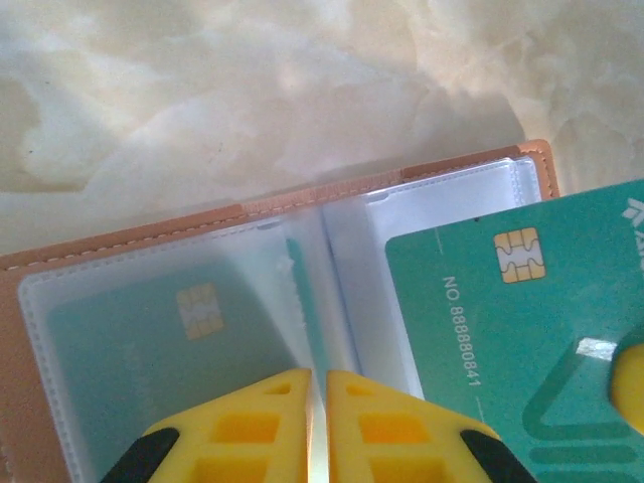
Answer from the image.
between point (416,123) and point (193,322) which is further from camera

Point (416,123)

between point (632,388) and point (278,19) which is further from camera

Point (278,19)

Measure how far point (416,123) and point (278,19) are from each other.

4.7cm

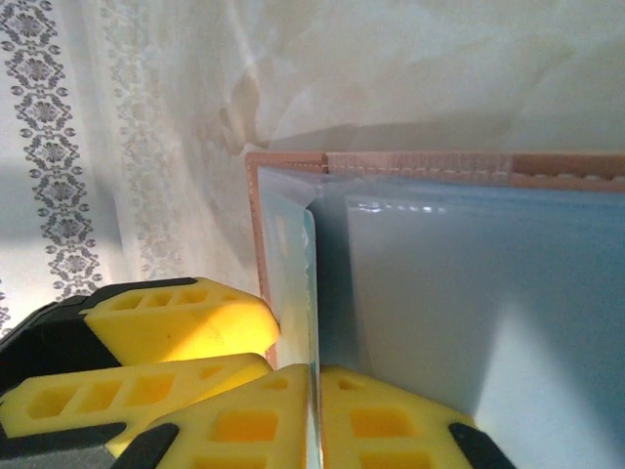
between point (161,100) and point (390,288) which is further from camera

Point (161,100)

between point (343,39) and point (27,264) which is further from camera

Point (27,264)

Measure how far point (47,448) and point (27,419) are from each other.

1.3cm

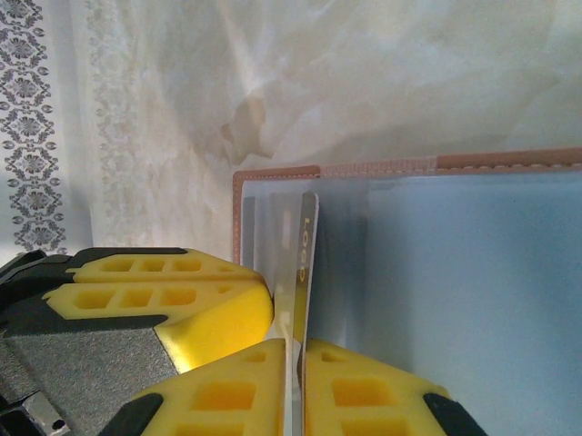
between point (450,28) and point (165,15) which is further from camera

Point (165,15)

between point (244,196) and point (338,177) which is further from camera

Point (244,196)

Measure how far point (464,180) and point (244,196) are from each other.

10.0cm

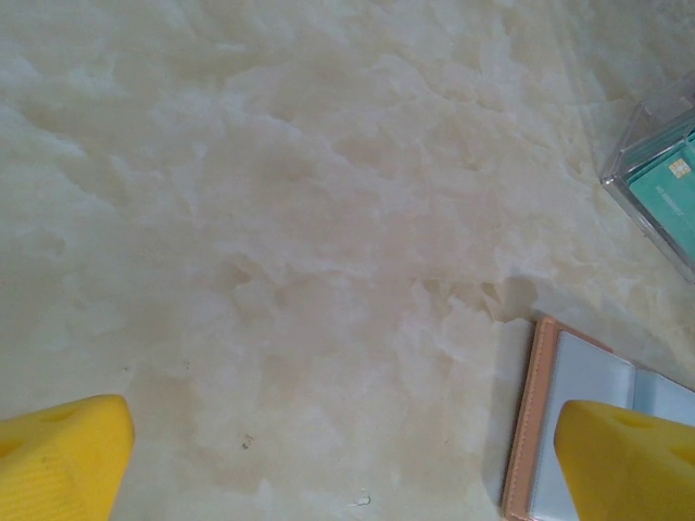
between point (152,86) and point (642,446) which is further from camera

Point (152,86)

between point (462,202) and point (224,90) which is further from camera

Point (462,202)

Measure how far point (152,86) and point (224,90) are from each other.

3.0cm

